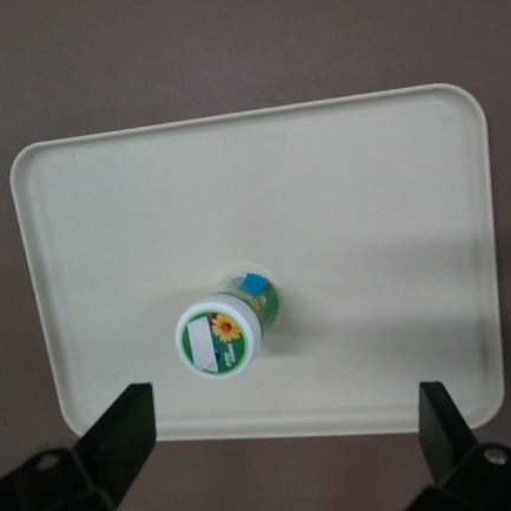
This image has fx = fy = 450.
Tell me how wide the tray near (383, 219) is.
0.275 meters.

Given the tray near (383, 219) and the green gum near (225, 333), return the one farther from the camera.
The tray.

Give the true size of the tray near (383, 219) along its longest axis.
0.388 meters.

